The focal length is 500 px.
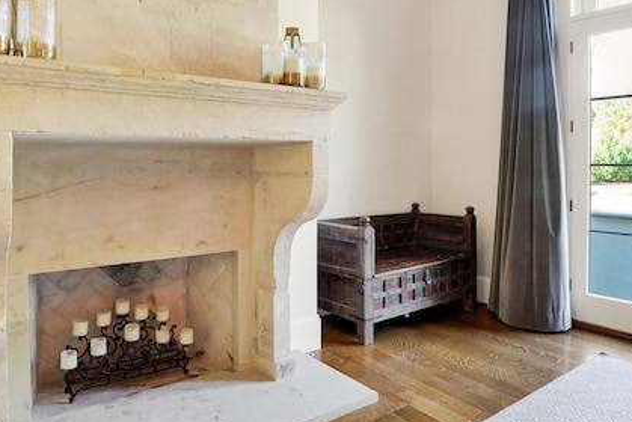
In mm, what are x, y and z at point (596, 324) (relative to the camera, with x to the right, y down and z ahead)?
(1982, 795, 3533)

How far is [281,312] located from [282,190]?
25.3 inches

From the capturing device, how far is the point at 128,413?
7.56 feet

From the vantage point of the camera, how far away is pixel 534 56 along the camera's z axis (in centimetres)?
351

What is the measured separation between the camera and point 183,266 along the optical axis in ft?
9.68

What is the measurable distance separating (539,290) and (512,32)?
1.92 m

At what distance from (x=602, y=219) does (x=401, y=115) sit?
1.74m

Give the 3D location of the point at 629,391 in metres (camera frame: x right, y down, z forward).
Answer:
(1.62, 0.92, 2.61)

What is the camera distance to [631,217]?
333cm

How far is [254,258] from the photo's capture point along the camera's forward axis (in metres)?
2.75

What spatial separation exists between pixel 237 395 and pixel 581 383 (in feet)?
5.93

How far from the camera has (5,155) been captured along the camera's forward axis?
1.66m

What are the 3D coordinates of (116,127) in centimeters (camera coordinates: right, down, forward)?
(-74, -32, 185)

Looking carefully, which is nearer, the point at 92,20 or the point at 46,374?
the point at 92,20

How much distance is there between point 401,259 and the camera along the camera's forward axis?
12.3 ft

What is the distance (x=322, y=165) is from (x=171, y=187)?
76 centimetres

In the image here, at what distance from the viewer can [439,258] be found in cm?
381

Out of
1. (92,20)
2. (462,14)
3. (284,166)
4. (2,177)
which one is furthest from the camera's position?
(462,14)

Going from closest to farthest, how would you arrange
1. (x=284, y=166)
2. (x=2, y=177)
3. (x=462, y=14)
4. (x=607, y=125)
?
(x=2, y=177), (x=284, y=166), (x=607, y=125), (x=462, y=14)

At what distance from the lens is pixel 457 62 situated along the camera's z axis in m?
4.23

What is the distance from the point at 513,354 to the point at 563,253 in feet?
2.86

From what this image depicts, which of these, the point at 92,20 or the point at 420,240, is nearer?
the point at 92,20

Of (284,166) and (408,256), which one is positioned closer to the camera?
(284,166)
